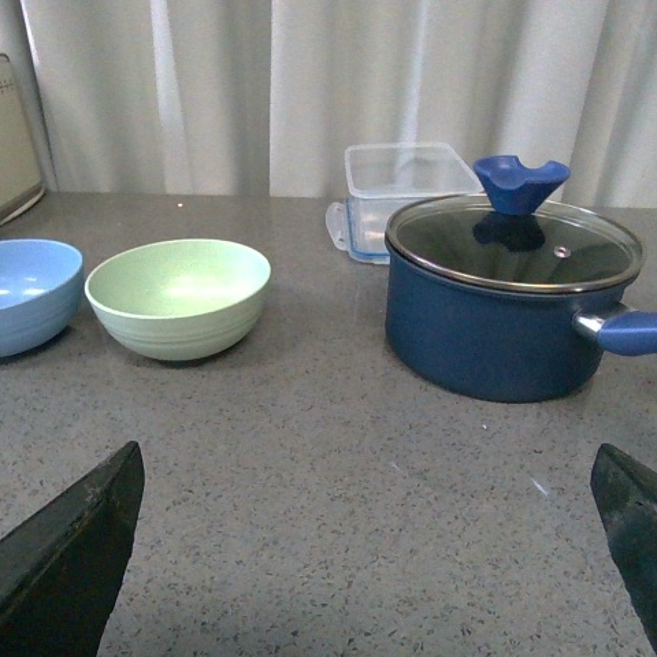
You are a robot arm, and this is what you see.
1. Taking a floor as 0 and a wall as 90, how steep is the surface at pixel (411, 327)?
Approximately 88 deg
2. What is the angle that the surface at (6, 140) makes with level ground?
Approximately 89 deg
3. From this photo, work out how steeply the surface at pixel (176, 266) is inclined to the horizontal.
Approximately 68 deg
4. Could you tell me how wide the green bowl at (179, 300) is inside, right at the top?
Approximately 12.8 cm
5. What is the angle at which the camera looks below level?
Approximately 30 deg
